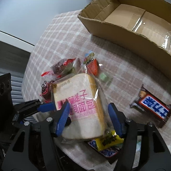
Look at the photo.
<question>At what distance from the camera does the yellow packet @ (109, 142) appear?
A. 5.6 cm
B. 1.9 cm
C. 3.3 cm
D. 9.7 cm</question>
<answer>D. 9.7 cm</answer>
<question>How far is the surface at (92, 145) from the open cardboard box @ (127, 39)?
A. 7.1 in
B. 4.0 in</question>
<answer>A. 7.1 in</answer>
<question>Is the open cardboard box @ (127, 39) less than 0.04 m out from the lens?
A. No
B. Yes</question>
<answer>A. No</answer>
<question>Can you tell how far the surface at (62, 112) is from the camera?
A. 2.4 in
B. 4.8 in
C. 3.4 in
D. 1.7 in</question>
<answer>C. 3.4 in</answer>
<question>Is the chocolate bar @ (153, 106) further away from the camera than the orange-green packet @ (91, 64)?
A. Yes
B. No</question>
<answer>B. No</answer>
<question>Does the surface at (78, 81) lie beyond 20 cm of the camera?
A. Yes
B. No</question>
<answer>B. No</answer>
